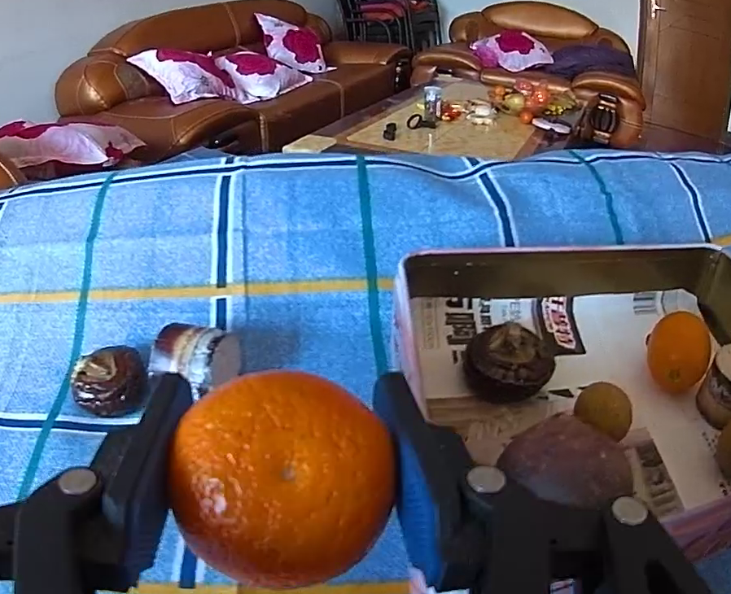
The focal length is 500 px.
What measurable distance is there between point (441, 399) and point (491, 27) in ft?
12.259

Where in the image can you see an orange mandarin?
[280, 477]

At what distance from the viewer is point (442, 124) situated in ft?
5.369

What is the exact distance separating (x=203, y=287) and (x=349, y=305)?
78 millimetres

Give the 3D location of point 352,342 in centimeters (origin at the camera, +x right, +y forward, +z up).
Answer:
(-0.7, 25.0, -2.3)

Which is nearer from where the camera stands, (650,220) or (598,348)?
(598,348)

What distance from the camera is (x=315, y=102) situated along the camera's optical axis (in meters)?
2.289

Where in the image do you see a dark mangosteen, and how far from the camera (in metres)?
(508, 363), 0.207 metres

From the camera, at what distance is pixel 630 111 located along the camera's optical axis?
261.8 cm

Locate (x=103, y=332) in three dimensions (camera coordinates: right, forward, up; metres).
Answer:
(-0.136, 0.235, -0.021)

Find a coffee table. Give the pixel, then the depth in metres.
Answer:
[459, 123], 1.648 metres

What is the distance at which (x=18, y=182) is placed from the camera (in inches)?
31.31

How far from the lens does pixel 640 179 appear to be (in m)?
0.297

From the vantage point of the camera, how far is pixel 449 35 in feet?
11.338

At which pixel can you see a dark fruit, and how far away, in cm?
(109, 381), 19.6 cm

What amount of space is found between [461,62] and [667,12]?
1.976 metres

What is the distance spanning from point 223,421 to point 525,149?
5.039 feet

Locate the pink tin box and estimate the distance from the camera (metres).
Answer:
(565, 265), 0.243 metres

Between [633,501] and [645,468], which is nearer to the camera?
[633,501]

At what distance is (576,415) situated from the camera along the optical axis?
0.191 m

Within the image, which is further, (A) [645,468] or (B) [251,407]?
(A) [645,468]

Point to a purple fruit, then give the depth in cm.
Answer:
[565,469], 13.5 cm

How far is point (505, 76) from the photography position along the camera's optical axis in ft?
9.164
